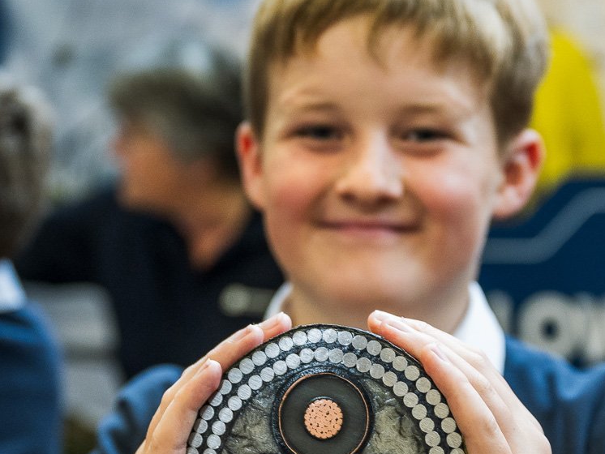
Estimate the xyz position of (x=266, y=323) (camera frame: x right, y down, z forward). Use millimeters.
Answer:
(-20, 53, 635)

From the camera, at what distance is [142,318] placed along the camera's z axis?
98.2 inches

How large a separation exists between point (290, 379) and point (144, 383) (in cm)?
40

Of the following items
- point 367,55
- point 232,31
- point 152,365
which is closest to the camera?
point 367,55

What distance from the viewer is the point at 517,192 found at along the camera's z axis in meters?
1.05

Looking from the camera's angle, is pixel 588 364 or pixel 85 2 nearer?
pixel 588 364

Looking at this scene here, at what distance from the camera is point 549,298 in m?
2.51

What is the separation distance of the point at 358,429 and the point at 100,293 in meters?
2.92

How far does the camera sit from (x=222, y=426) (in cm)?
63

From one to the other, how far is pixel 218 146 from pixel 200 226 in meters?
0.18

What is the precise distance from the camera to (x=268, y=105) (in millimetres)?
1025

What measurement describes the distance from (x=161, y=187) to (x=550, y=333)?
2.96 ft

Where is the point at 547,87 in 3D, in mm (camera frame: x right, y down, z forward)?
(528, -299, 2496)

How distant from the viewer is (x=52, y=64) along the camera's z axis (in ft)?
11.6

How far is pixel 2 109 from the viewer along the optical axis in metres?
1.53

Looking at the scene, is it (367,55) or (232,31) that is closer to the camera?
(367,55)

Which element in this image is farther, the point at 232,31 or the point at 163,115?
the point at 232,31

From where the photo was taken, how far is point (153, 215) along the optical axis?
259cm

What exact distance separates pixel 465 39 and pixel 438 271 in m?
0.19

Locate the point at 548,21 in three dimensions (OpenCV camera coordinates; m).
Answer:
(0.54, -0.45, 2.54)

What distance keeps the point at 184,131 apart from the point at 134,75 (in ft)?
0.63

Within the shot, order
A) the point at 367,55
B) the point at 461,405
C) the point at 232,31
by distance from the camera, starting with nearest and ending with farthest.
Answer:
1. the point at 461,405
2. the point at 367,55
3. the point at 232,31

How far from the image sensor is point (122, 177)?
2.69 m
